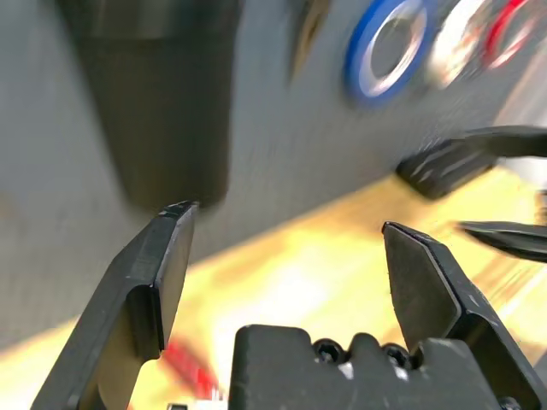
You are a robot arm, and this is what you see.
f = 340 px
How far is the spot at pixel (264, 348) from me, looking through this camera? The spot at pixel (264, 348) sits about 60 mm away.
How far is the spot at pixel (83, 115) from me, looking through this camera? The spot at pixel (83, 115) sits about 214 mm away.
How far is the spot at pixel (394, 212) from me, looking through this camera? The spot at pixel (394, 212) sits about 474 mm away.
How far is the spot at pixel (267, 195) from me, looking through this camera? The spot at pixel (267, 195) sits about 364 mm away.
How far is the spot at pixel (372, 31) from me, looking through this camera? The spot at pixel (372, 31) sits about 306 mm away.
How far is the spot at pixel (446, 176) from me, looking through this camera? The spot at pixel (446, 176) sits about 492 mm away.
